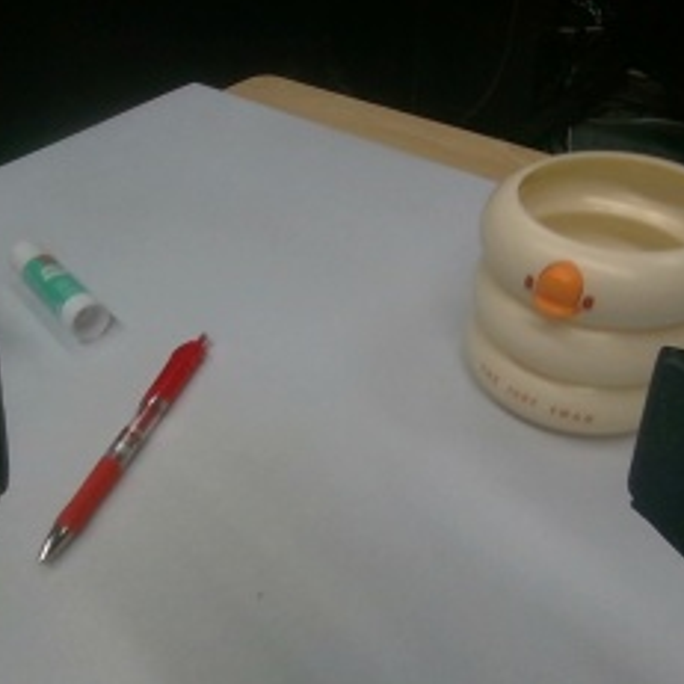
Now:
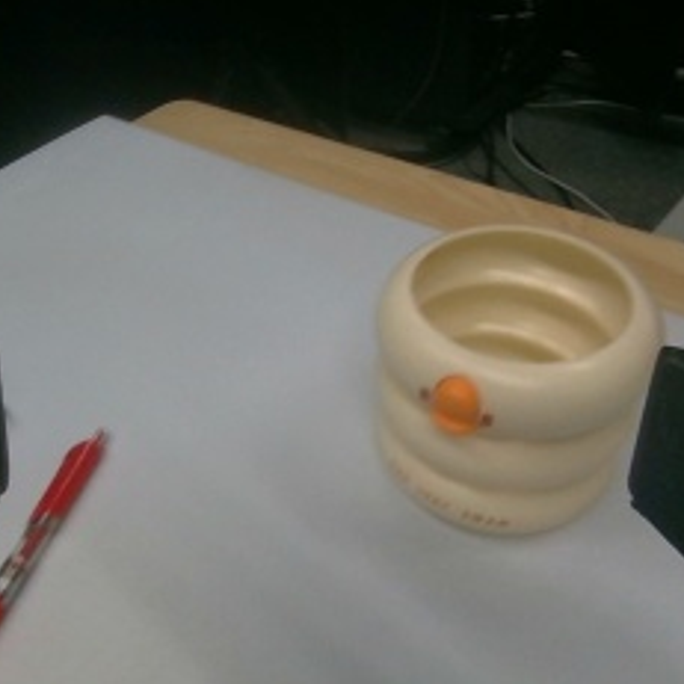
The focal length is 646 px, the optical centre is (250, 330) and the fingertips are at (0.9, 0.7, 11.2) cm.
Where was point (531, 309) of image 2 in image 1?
[623, 233]
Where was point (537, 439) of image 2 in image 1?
[632, 329]
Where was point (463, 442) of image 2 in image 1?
[558, 333]
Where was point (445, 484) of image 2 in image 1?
[534, 380]
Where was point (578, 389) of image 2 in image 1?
[675, 282]
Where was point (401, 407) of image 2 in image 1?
[498, 305]
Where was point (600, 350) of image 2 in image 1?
out of view
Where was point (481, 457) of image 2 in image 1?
[575, 347]
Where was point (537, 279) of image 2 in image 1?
[631, 207]
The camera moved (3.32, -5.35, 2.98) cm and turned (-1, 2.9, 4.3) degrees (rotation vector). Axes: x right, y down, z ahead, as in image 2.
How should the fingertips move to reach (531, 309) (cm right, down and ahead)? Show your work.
In image 1: (623, 233)
Lens distortion: small
With the camera's turn undone = (623, 233) rotated by (1, -2.9, -4.3) degrees = (573, 198)
Shift in y = 198 - 309 = -111 px
Pixels from centre = 198 - 330 = -132 px
Depth = (focal length × move down - pixels from centre × move ahead) / shift = (646 × (-5.35) - (-132) × 2.98) / (-111) = (-3456.1 - (-393.36)) / (-111) = -3062.74 / (-111) = 27.6 cm
Right of the camera = (x - centre x) × depth / focal length = (531 - 250) × 27.6 / 646 = 12.0 cm
Down from the camera = (y - centre y) × depth / focal length = (309 - 330) × 27.6 / 646 = -0.9 cm
From the fingertips = (right, down, depth) - fingertips = (12.0, -0.9, 27.6) - (0.9, 0.7, 11.2) = (11.1, -1.6, 16.4) cm
Between the fingers? no
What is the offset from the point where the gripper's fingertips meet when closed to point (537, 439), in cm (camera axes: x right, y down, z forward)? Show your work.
In image 1: (632, 329)
Lens distortion: small
With the camera's turn undone = (632, 329) rotated by (1, -2.9, -4.3) degrees = (588, 291)
Shift in y = 291 - 439 = -148 px
Pixels from centre = 291 - 330 = -39 px
Depth = (focal length × move down - pixels from centre × move ahead) / shift = (646 × (-5.35) - (-39) × 2.98) / (-148) = (-3456.1 - (-116.22)) / (-148) = -3339.88 / (-148) = 22.6 cm
Right of the camera = (x - centre x) × depth / focal length = (537 - 250) × 22.6 / 646 = 10.0 cm
Down from the camera = (y - centre y) × depth / focal length = (439 - 330) × 22.6 / 646 = 3.8 cm
From the fingertips = (right, down, depth) - fingertips = (10.0, 3.8, 22.6) - (0.9, 0.7, 11.2) = (9.1, 3.1, 11.4) cm
Between the fingers? no
